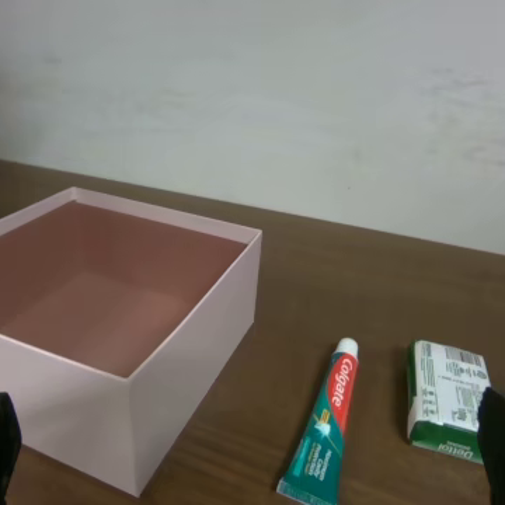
fingertips to the toothpaste tube at <307, 484> (cm; count right and down and forward as positive):
(4.0, 16.1, 11.1)
